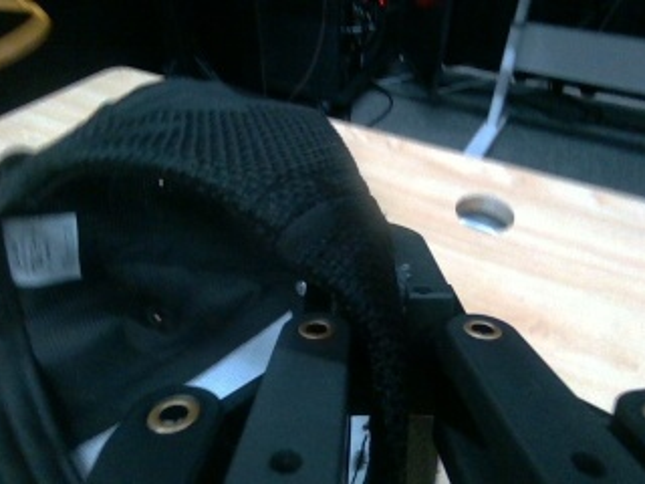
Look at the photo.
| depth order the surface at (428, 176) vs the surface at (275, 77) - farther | the surface at (275, 77) |
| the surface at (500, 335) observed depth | 0.07 m |
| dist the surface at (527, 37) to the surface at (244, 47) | 0.94 m |
